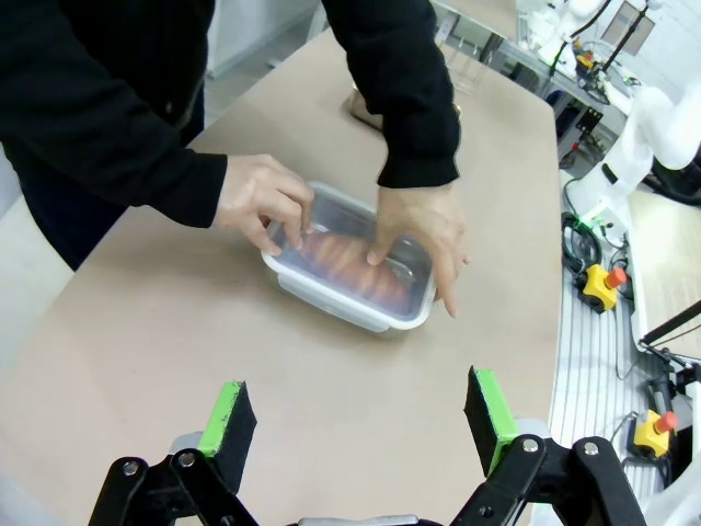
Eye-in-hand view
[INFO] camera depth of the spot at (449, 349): 0.468 m
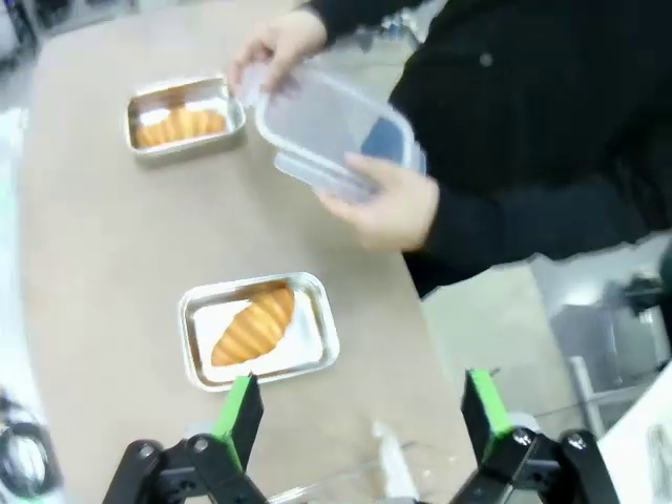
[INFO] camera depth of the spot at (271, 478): 0.437 m
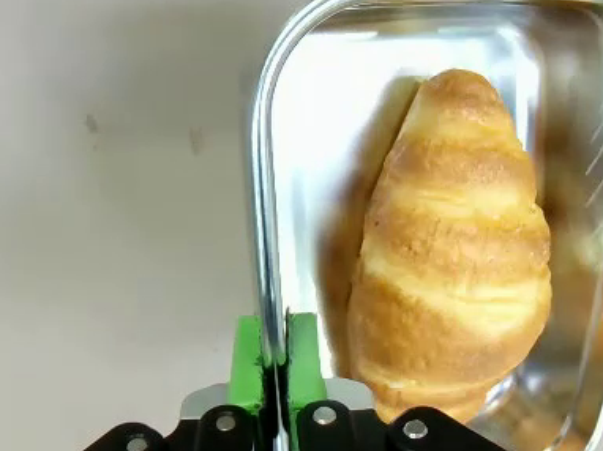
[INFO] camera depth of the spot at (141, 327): 0.332 m
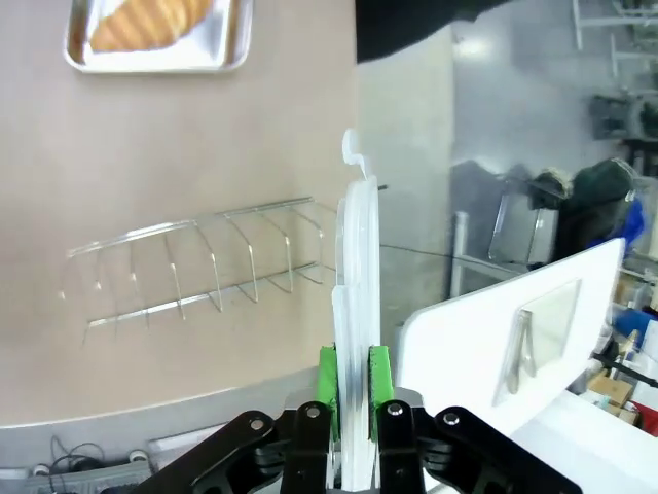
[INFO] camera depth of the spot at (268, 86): 0.394 m
